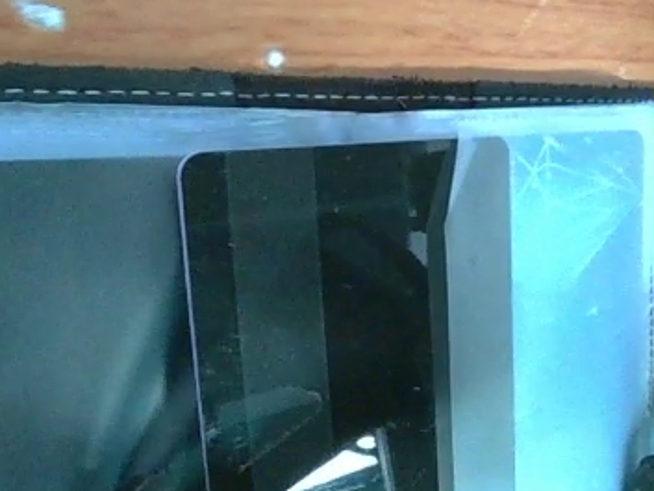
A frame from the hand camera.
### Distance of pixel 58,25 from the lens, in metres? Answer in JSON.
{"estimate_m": 0.095}

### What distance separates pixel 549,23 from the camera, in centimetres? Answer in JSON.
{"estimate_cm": 13.4}

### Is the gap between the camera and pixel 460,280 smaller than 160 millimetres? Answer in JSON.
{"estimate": true}

